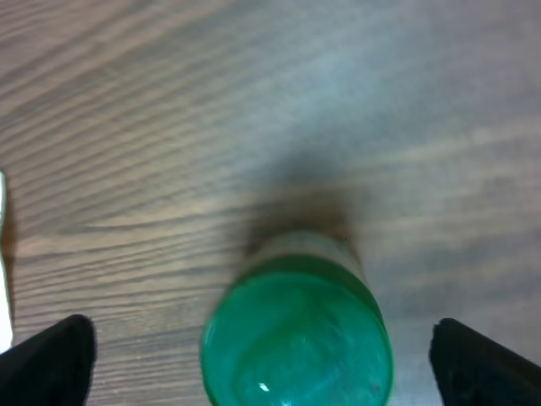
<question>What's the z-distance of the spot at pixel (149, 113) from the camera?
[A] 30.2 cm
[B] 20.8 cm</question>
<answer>B</answer>
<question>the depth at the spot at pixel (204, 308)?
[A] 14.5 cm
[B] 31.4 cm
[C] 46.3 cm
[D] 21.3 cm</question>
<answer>D</answer>
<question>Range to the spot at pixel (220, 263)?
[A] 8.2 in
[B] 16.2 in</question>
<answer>A</answer>
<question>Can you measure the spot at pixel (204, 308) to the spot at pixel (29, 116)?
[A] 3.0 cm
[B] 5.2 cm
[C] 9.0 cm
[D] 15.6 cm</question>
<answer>D</answer>
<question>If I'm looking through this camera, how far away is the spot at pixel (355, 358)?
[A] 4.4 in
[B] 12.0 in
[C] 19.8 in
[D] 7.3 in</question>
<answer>A</answer>
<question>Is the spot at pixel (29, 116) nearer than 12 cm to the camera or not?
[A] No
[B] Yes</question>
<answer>A</answer>
